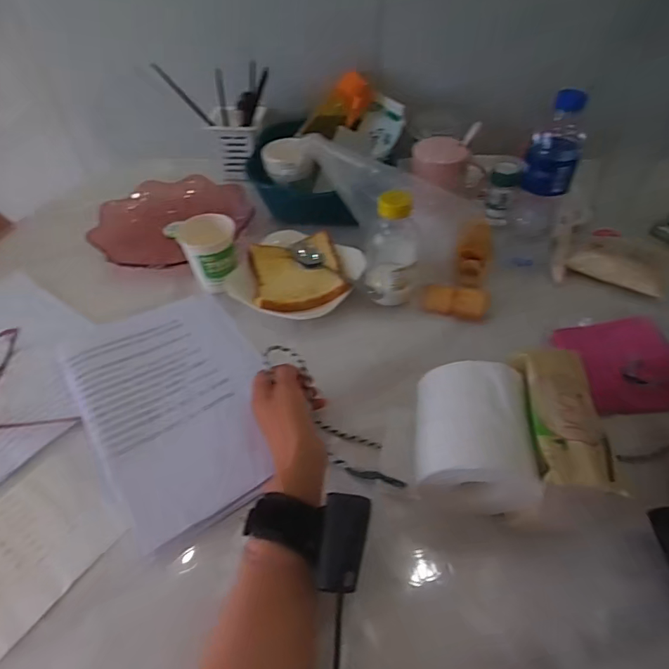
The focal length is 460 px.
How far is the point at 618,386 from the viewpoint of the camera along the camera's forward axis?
1.685 feet

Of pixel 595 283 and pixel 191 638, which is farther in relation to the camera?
pixel 595 283

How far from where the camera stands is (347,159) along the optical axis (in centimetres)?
62.0

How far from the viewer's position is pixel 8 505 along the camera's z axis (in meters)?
0.44

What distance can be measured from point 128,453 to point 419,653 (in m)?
0.32

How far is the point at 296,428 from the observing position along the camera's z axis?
40.4 centimetres

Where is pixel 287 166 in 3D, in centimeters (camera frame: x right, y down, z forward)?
(-6.8, -24.0, 66.4)

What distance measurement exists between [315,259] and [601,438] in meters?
0.40

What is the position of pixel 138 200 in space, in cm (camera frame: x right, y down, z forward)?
(-31.4, -21.5, 74.6)

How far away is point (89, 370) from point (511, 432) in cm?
44.9

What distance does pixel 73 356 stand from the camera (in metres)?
0.53

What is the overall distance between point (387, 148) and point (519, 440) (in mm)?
523

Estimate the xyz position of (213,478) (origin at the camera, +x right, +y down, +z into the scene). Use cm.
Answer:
(-11.8, 14.0, 45.2)

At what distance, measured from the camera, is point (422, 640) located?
0.37 metres

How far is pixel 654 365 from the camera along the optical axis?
1.558ft

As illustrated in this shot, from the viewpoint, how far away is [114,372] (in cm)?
53.2

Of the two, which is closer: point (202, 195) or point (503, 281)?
point (503, 281)

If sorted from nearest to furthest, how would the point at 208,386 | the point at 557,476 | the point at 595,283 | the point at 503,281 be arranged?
1. the point at 557,476
2. the point at 208,386
3. the point at 595,283
4. the point at 503,281

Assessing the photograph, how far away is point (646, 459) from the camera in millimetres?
445

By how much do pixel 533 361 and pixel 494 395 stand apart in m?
0.05

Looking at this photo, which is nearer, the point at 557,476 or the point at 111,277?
the point at 557,476

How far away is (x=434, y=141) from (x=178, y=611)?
0.65 metres

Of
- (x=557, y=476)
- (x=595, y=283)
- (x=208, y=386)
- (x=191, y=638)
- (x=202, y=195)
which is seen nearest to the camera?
(x=557, y=476)
